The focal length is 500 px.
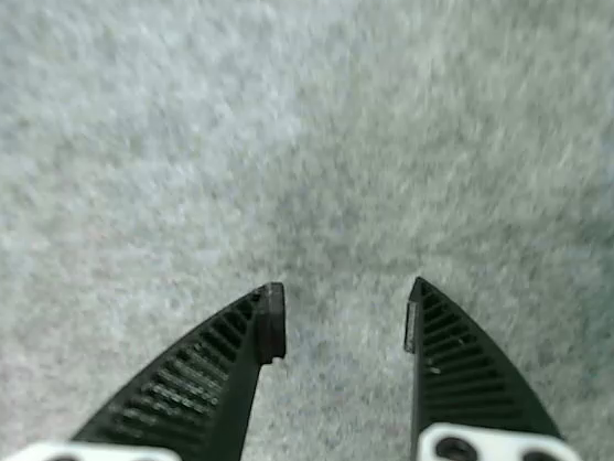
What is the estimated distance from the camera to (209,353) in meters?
0.10

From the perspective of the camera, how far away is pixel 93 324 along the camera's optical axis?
0.13 m

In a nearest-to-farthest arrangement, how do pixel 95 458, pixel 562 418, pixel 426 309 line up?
1. pixel 95 458
2. pixel 426 309
3. pixel 562 418

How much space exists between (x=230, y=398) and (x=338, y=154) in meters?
0.06

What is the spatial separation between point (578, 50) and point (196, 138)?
0.09m

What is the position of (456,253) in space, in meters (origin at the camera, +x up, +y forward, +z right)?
(-0.006, 0.129, 0.039)

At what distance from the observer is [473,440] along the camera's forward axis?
7.6cm

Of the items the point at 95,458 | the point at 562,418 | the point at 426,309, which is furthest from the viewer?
the point at 562,418

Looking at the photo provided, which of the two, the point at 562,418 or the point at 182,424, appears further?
the point at 562,418

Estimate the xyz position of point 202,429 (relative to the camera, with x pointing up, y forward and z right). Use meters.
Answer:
(-0.032, 0.082, -0.017)

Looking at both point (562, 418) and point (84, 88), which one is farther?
point (562, 418)

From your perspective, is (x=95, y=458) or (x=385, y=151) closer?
(x=95, y=458)

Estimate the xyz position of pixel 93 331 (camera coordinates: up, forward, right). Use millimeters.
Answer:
(-26, 132, -56)

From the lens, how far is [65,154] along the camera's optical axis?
4.79 inches

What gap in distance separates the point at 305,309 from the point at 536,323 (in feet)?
0.20

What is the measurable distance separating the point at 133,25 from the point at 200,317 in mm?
73

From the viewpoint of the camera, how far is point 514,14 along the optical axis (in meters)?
0.12

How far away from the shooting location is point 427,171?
4.90 inches

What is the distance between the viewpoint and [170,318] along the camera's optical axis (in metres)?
0.13

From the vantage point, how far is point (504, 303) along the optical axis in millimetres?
133

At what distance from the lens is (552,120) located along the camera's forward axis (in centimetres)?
12.2

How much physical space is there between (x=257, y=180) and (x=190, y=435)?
6.3 centimetres

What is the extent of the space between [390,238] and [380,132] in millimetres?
27
